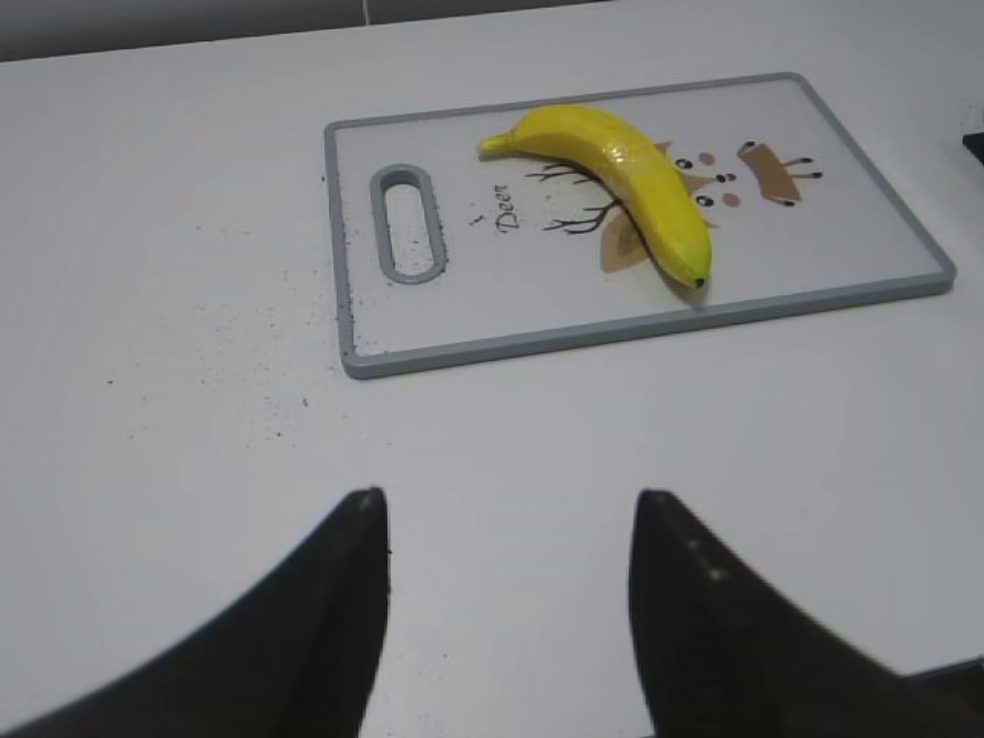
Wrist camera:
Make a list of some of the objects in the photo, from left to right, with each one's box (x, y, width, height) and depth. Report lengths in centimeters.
1. gray cutting board: [324, 74, 631, 304], 45.8 cm
2. yellow banana: [480, 105, 232, 183], 46.6 cm

